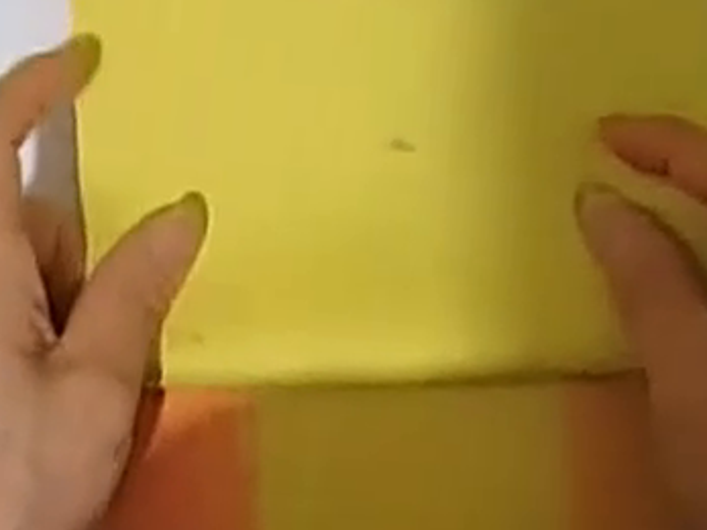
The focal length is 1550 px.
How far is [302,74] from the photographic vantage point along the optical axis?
391 millimetres

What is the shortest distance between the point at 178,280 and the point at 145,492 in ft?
0.174

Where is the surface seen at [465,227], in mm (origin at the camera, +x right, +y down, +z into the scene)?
(27, -9, 384)

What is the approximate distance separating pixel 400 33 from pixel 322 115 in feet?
0.093

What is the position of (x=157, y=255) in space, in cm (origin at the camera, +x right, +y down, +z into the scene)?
(-4.7, -0.2, 37.1)

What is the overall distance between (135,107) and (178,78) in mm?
13

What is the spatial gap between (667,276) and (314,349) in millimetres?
85

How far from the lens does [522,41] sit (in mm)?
390

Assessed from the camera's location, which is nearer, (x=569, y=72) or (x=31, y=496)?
(x=31, y=496)

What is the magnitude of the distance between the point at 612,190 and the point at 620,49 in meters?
0.036

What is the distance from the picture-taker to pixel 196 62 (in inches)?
15.35

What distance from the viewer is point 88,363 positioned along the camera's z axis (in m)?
0.342

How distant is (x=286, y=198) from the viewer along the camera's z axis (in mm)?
388

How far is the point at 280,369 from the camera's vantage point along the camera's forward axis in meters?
0.381

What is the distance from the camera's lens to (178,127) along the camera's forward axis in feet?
1.272

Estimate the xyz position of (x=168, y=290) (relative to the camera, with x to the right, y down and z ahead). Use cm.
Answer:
(-4.5, 0.6, 37.2)

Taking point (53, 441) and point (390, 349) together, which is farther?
point (390, 349)

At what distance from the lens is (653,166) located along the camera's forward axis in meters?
0.375

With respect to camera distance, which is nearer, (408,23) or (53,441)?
(53,441)

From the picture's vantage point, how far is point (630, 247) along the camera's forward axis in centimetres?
37.2
